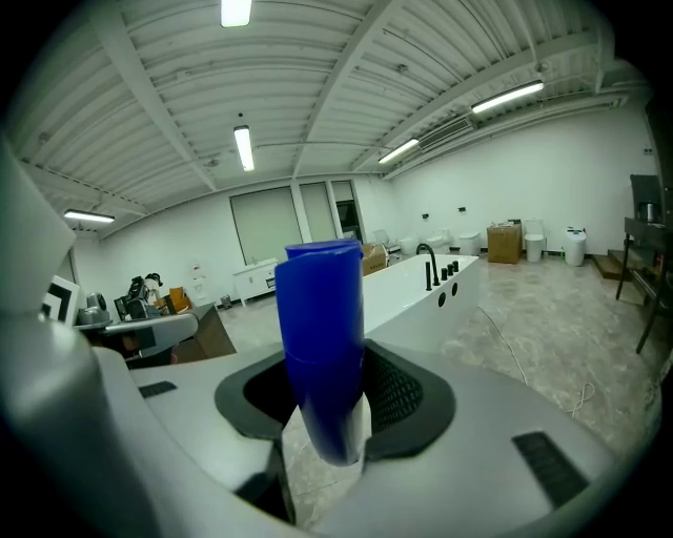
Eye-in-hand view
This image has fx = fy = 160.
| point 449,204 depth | 3.47 metres |
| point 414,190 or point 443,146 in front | point 443,146 |
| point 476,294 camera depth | 1.35 metres |
